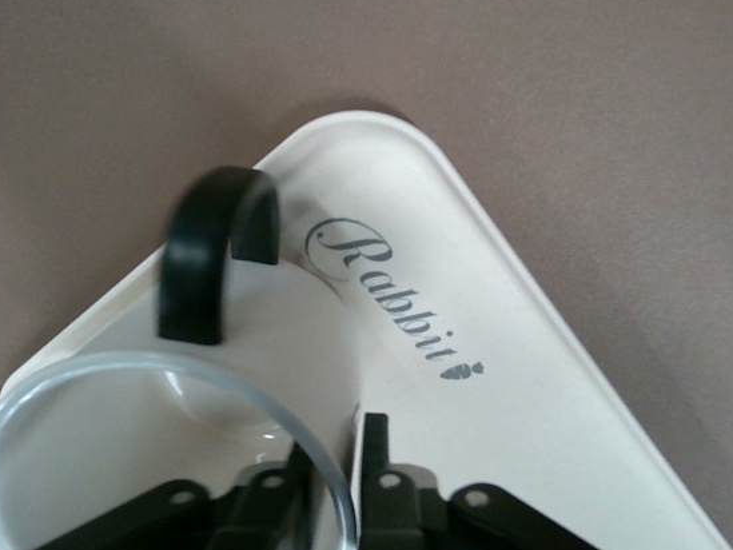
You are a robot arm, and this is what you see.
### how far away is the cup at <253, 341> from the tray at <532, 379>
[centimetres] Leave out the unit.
12.2

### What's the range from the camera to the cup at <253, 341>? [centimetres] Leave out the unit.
13.1

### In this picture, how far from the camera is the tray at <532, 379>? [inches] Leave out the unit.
8.1

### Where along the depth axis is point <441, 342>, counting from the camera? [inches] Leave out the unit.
7.9

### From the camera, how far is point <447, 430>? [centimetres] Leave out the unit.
21.7

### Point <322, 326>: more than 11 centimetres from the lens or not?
Yes.

